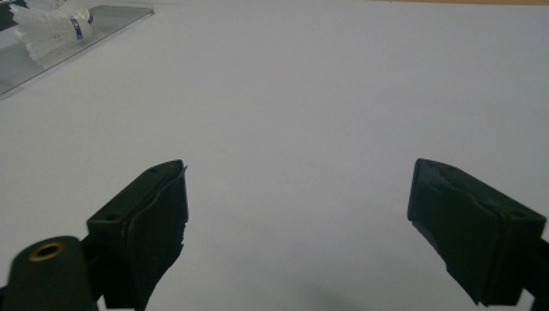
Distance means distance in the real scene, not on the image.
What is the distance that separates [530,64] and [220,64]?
282 millimetres

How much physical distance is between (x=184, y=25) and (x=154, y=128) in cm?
22.7

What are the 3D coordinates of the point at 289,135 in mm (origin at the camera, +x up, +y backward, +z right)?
(15, -210, 11)

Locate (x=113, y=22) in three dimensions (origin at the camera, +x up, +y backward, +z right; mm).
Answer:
(208, -438, -252)

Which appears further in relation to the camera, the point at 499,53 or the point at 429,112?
the point at 499,53

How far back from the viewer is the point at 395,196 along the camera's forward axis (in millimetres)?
163

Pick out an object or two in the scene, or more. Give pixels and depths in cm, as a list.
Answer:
- shuttlecock (49, 29): 35.2 cm

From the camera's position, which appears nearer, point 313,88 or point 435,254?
point 435,254

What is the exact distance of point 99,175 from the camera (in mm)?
205

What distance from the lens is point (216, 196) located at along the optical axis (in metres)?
0.179

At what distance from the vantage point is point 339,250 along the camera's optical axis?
0.145 meters

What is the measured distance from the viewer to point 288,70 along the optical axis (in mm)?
274

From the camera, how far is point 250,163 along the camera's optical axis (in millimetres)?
195

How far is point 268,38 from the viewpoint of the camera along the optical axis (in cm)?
33.2

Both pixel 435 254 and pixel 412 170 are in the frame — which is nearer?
pixel 435 254

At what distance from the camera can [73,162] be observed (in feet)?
0.718

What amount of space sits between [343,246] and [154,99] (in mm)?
219

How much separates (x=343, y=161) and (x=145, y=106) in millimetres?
188
